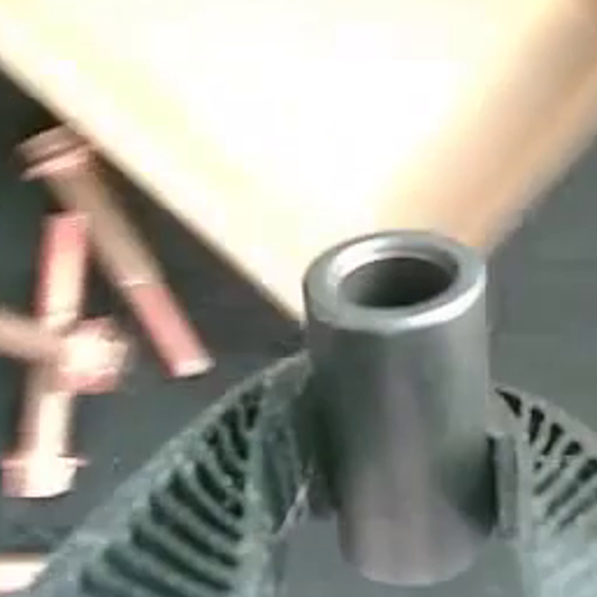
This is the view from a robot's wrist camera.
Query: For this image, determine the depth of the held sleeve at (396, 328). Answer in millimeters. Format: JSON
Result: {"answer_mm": 108}
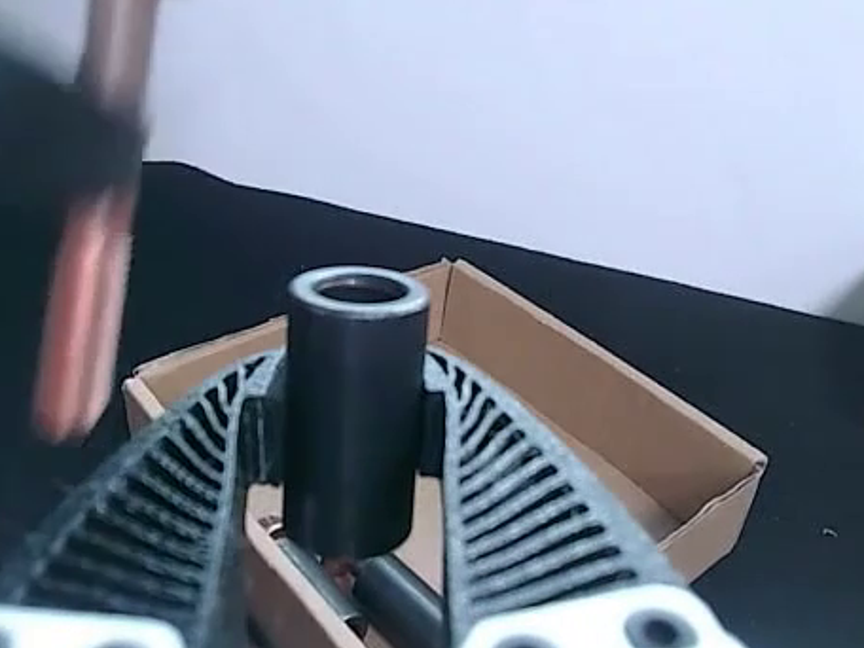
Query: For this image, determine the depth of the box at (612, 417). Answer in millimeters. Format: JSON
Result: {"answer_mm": 335}
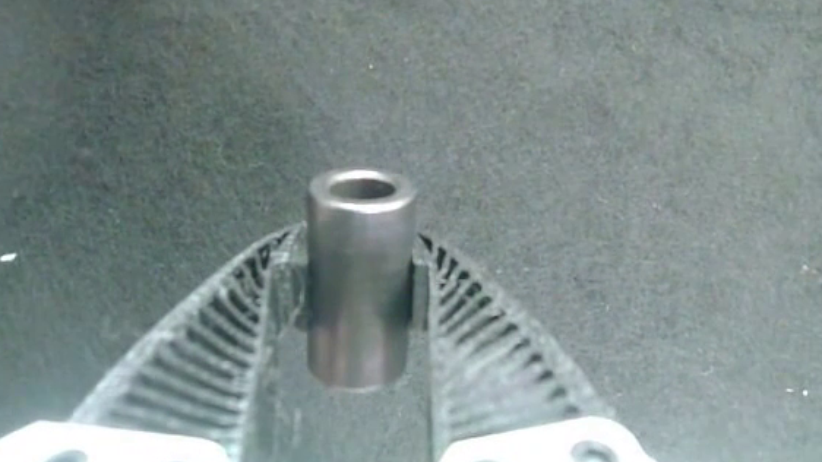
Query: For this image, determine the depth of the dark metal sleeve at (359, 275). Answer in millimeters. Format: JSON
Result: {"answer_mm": 115}
